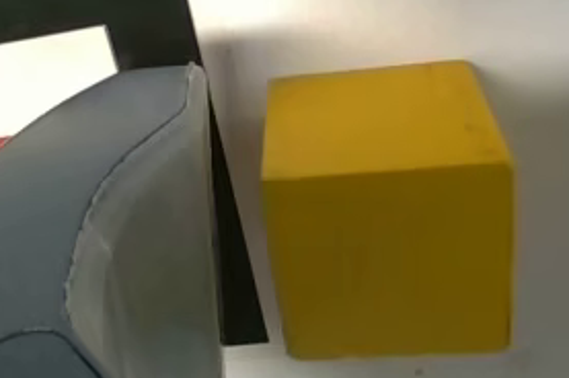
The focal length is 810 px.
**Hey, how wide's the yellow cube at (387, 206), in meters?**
approximately 0.039 meters

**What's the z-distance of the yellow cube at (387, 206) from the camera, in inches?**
approximately 5.0 inches

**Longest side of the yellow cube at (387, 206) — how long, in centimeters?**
approximately 5.5 centimeters

